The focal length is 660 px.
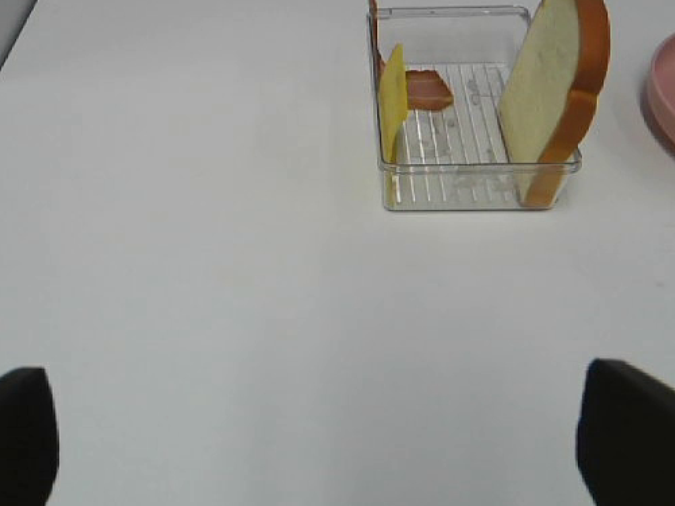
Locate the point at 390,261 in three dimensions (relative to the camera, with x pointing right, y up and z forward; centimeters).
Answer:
(3.5, -0.6, 44.9)

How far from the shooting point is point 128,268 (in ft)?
1.440

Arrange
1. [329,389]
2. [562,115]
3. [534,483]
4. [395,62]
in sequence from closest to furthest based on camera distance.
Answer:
[534,483], [329,389], [562,115], [395,62]

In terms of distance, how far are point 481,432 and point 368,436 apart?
0.063m

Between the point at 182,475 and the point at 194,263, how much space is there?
143 mm

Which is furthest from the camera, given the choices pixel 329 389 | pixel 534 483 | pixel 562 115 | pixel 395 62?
pixel 395 62

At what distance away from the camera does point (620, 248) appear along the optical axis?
460mm

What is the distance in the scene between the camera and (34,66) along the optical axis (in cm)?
57.4

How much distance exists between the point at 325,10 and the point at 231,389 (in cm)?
40.6

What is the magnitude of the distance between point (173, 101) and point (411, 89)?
19.9 cm

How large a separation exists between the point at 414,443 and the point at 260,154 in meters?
0.252

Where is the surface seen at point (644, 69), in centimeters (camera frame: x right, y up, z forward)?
(26.6, 16.0, 58.8)

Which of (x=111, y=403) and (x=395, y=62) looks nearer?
(x=111, y=403)

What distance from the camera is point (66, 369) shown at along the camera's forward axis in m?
0.391

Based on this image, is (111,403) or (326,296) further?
(326,296)

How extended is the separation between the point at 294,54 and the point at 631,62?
0.296 metres

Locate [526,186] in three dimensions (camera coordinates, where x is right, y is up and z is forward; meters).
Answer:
(0.129, 0.046, 0.461)

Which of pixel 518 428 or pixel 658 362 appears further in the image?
pixel 658 362

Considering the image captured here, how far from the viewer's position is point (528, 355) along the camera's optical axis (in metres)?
0.406

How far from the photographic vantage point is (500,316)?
0.423m

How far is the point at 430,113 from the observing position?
54.4 cm

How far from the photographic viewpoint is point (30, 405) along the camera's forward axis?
0.108 meters

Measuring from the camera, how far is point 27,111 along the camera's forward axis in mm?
538
